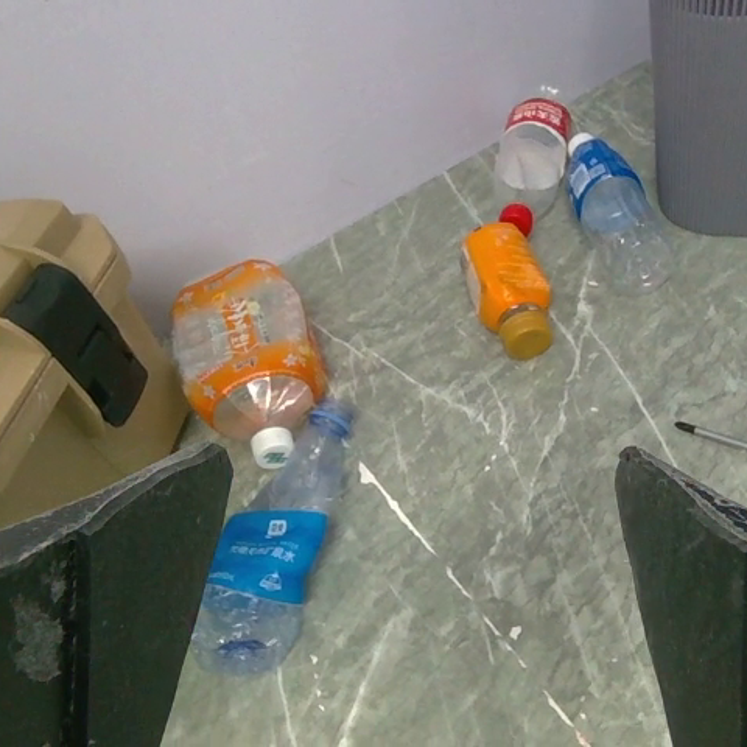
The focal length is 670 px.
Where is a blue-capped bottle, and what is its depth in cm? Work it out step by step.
Position in the image: (273, 536)
Edges: (233, 672), (312, 410)
Size in the image = sqrt((312 - 233)**2 + (672 - 410)**2) = 274 px
True size ~ 18.7 cm
Distance = focal length * true size / size in the image = 670 * 18.7 / 274 = 45.7 cm
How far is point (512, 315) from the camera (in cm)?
53.6
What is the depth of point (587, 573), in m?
0.43
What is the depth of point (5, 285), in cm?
38.6
